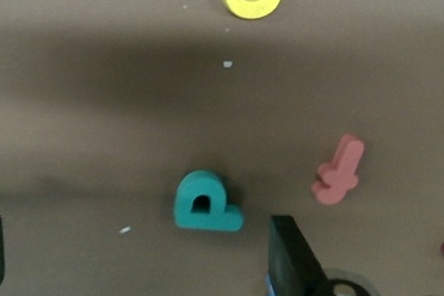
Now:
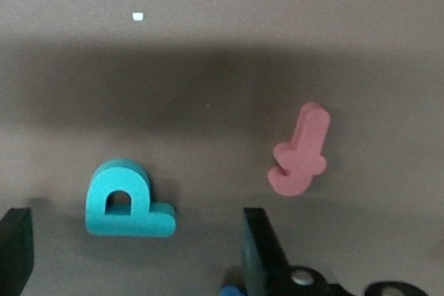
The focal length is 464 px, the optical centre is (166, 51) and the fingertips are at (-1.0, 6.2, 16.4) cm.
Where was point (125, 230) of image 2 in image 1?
[204, 225]
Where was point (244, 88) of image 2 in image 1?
[300, 121]
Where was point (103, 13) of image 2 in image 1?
[200, 60]
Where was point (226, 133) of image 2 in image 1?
[283, 153]
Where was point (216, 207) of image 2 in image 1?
[269, 210]
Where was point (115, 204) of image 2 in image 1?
[199, 205]
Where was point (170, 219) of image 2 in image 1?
[238, 218]
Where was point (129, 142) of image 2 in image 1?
[210, 155]
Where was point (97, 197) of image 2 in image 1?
[186, 199]
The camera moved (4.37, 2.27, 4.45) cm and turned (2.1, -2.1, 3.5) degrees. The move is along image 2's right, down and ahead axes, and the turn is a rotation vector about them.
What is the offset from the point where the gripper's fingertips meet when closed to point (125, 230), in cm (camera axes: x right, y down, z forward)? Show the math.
Same point in image 1: (204, 225)
Lens distortion: small
Corrected for the turn = (204, 225) rotated by (-2.1, 2.1, -3.5) degrees = (233, 242)
Parallax in x = 233 - 125 = 108 px
Pixels from centre = 233 - 166 = 67 px
Depth = (focal length * move right - pixels from centre * move ahead) / parallax = (464 * 4.37 - 67 * 4.45) / 108 = (2027.68 - 298.15) / 108 = 1729.53 / 108 = 16.0 cm
Right of the camera = (x - centre x) * depth / focal length = (125 - 166) * 16.0 / 464 = -1.4 cm
Down from the camera = (y - centre y) * depth / focal length = (230 - 51) * 16.0 / 464 = 6.2 cm
From the fingertips = (right, down, depth) - fingertips = (-1.4, 6.2, 16.0) - (-1.0, 6.2, 16.4) = (-0.4, 0.0, -0.4) cm
Would the fingertips close on that exact spot? yes
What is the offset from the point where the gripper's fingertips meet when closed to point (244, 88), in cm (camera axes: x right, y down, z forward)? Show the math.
Same point in image 1: (300, 121)
Lens distortion: small
Corrected for the turn = (300, 121) rotated by (-2.1, 2.1, -3.5) degrees = (324, 130)
Parallax in x = 324 - 244 = 80 px
Pixels from centre = 324 - 166 = 158 px
Depth = (focal length * move right - pixels from centre * move ahead) / parallax = (464 * 4.37 - 158 * 4.45) / 80 = (2027.68 - 703.1) / 80 = 1324.58 / 80 = 16.6 cm
Right of the camera = (x - centre x) * depth / focal length = (244 - 166) * 16.6 / 464 = 2.8 cm
Down from the camera = (y - centre y) * depth / focal length = (88 - 51) * 16.6 / 464 = 1.3 cm
From the fingertips = (right, down, depth) - fingertips = (2.8, 1.3, 16.6) - (-1.0, 6.2, 16.4) = (3.8, -4.9, 0.2) cm
Would the fingertips close on that exact spot? no
